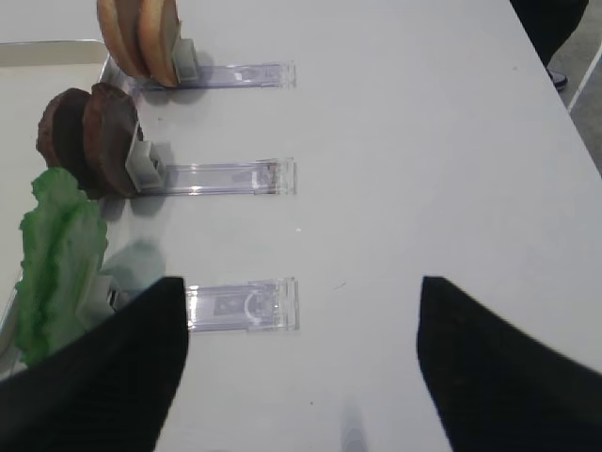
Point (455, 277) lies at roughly 355 mm from the camera.
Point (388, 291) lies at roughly 349 mm from the camera.
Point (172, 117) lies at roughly 473 mm from the camera.
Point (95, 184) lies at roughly 373 mm from the camera.
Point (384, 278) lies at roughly 355 mm from the camera.
